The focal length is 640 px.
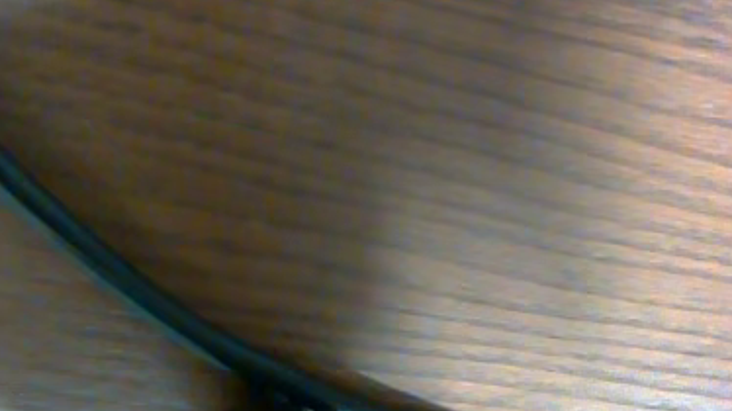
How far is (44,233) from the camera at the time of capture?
2.98 inches

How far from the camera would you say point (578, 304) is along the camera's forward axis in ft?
0.352

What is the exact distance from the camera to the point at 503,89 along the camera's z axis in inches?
3.61

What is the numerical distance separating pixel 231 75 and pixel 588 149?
0.054 metres

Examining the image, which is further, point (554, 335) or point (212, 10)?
point (554, 335)

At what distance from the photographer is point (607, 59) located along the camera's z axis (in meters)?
0.096

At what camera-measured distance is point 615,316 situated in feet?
0.362

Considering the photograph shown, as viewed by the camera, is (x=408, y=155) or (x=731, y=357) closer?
(x=408, y=155)

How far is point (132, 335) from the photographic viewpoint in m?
0.084

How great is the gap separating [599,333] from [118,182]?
0.265 ft

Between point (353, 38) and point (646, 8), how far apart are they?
4.3cm

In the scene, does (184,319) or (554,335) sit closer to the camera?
(184,319)

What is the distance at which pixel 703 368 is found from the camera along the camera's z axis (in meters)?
0.121

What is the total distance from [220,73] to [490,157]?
0.040 metres

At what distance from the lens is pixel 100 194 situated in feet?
0.254

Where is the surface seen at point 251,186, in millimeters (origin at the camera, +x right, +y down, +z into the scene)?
(-15, -2, 84)

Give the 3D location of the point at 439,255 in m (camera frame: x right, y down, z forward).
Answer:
(0.010, 0.007, 0.096)

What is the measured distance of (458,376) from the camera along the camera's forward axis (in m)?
0.104

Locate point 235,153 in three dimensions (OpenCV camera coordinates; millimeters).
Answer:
(-17, -7, 82)

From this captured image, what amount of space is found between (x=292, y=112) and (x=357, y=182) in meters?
0.014
